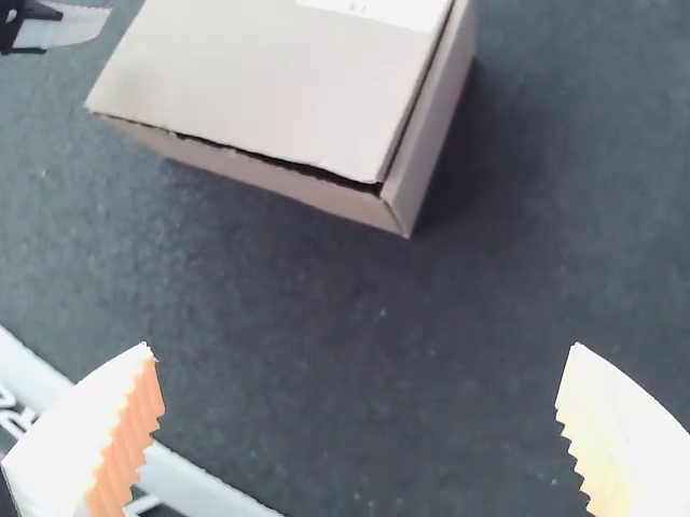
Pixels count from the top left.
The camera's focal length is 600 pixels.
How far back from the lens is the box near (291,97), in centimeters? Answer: Close to 26.0 cm.
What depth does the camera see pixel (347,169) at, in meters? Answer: It's about 0.248 m away.
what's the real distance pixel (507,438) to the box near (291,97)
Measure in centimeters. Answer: About 21.4 cm.
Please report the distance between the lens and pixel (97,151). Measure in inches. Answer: Looks like 15.0 in.
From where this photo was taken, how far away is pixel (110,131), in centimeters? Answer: The camera is 38.1 cm from pixel (110,131).
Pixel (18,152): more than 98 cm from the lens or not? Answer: no
